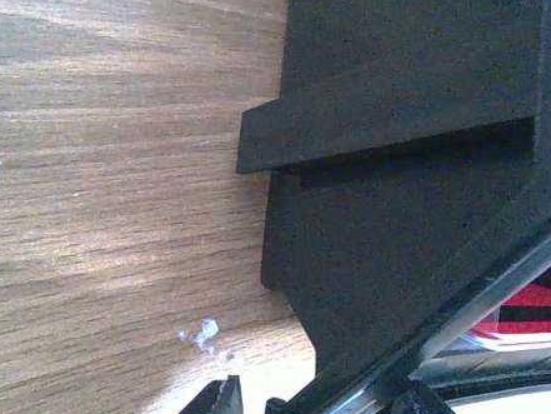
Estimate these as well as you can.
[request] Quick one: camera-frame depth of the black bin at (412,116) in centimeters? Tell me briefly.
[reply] 6.9 cm from the camera.
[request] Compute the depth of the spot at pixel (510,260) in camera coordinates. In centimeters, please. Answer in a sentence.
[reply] The camera is 5.4 cm from the spot at pixel (510,260).
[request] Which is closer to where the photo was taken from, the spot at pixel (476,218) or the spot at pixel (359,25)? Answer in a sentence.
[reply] The spot at pixel (476,218) is nearer.
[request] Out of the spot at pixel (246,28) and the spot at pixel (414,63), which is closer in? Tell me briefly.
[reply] Looks like the spot at pixel (414,63).
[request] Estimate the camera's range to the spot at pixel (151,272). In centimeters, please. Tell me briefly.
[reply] 10.3 cm, roughly.
